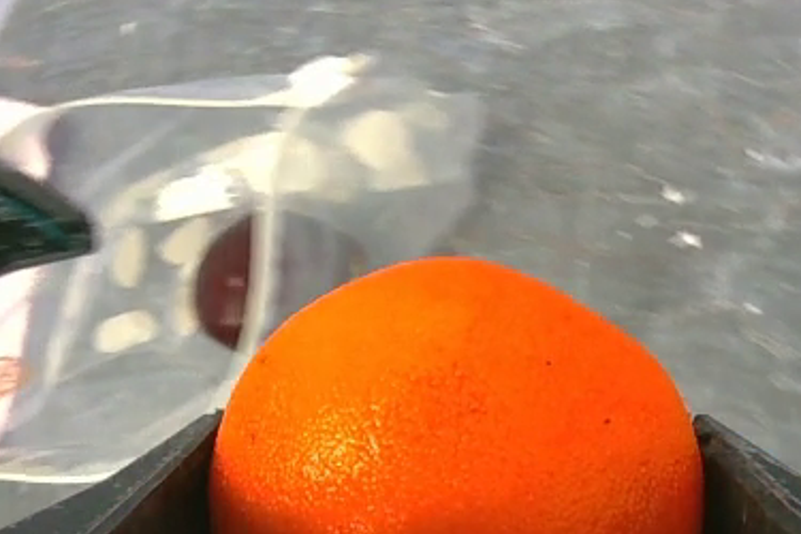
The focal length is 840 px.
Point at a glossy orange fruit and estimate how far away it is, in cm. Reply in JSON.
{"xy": [460, 483], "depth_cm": 10.7}
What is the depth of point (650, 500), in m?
0.114
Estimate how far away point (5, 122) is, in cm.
59.8
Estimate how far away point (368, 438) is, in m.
0.109
